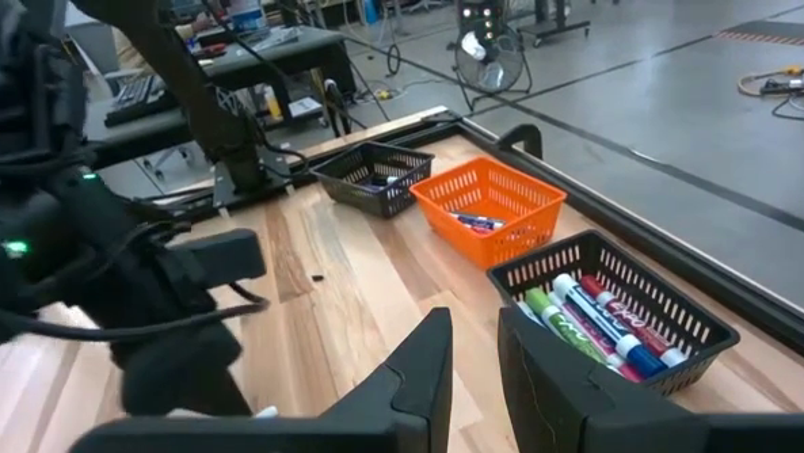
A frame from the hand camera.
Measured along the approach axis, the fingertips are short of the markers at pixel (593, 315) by 21 cm.
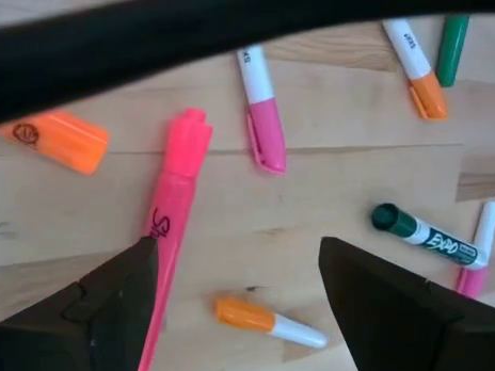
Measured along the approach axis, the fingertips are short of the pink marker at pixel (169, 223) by 4 cm.
